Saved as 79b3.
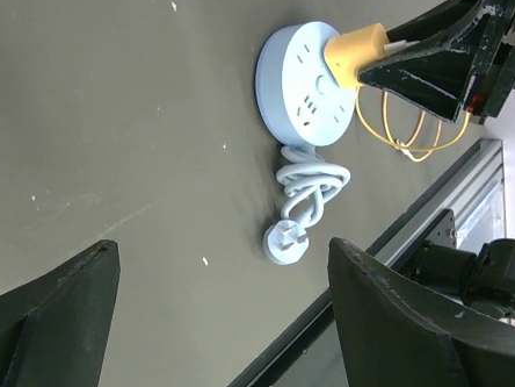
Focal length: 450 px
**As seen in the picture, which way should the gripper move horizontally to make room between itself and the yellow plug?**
left

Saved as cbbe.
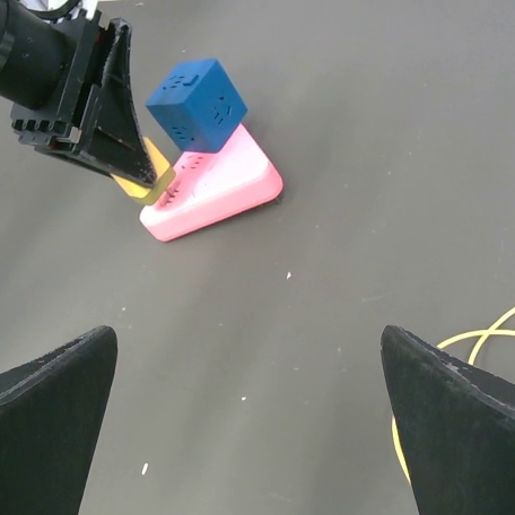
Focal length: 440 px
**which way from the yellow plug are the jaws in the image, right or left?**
right

